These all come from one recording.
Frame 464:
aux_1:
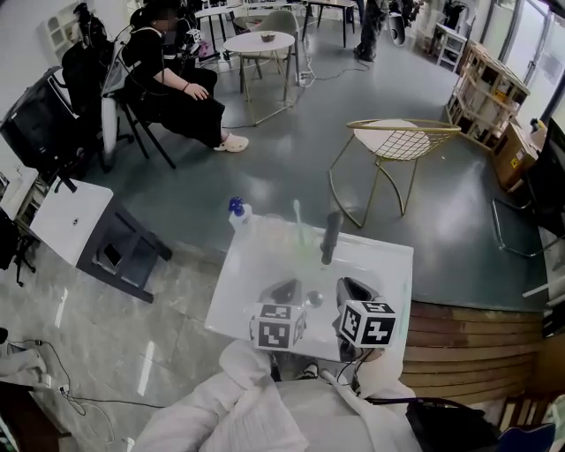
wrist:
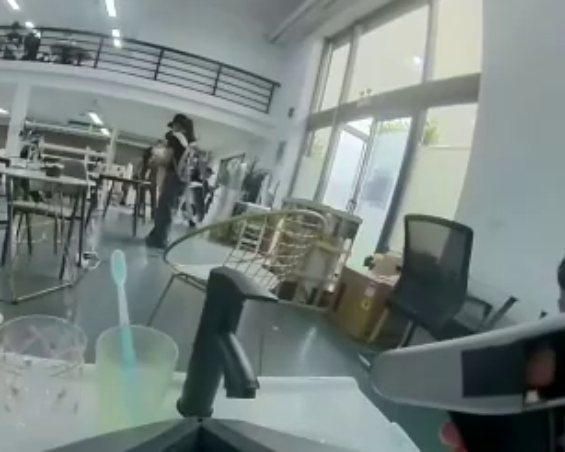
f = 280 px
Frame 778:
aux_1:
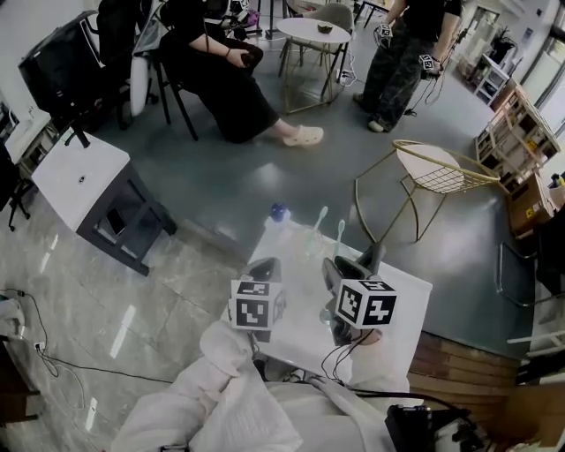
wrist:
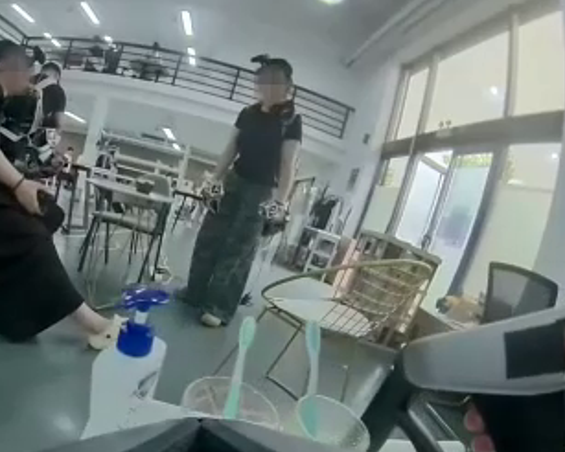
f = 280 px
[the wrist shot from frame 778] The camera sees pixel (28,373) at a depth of 1.9 ft.
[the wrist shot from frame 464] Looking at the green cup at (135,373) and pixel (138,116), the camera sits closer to the green cup at (135,373).
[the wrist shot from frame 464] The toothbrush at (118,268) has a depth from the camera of 0.8 ft.
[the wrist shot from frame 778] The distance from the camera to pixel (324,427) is 0.8 ft.
